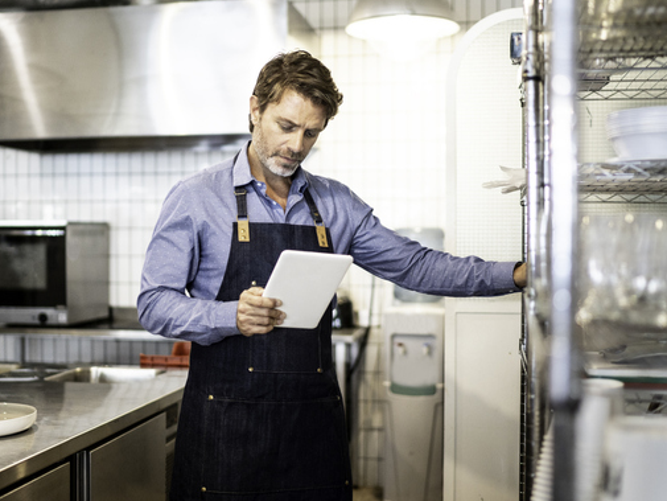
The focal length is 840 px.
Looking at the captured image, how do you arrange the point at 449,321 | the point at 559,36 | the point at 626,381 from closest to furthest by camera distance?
the point at 559,36 < the point at 626,381 < the point at 449,321

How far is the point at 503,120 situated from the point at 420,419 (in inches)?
69.5

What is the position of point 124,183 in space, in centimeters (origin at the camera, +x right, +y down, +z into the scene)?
(-115, -37, 457)

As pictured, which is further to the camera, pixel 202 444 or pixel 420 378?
pixel 420 378

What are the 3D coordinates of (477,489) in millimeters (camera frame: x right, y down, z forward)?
(466, 776, 2769)

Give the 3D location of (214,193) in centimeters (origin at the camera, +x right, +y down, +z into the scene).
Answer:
(-29, -14, 205)

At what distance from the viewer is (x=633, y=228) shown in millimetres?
1181

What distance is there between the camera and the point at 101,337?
4081 mm

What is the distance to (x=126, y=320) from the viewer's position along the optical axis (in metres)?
4.47

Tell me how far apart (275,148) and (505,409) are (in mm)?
1283

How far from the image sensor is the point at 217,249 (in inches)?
79.7

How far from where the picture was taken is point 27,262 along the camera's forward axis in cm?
407

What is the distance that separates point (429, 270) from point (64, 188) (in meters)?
3.05

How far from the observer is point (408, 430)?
4054 mm

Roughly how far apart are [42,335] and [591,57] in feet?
10.5

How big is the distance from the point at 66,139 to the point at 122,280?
2.69 feet

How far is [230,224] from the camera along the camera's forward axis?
80.3 inches

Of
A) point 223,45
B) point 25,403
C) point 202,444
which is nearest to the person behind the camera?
point 202,444

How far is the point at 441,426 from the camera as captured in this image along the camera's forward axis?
406cm

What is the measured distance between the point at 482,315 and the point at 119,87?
220 cm

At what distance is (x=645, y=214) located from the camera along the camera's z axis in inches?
48.8

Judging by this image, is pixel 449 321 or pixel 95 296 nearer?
pixel 449 321

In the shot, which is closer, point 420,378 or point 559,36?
point 559,36
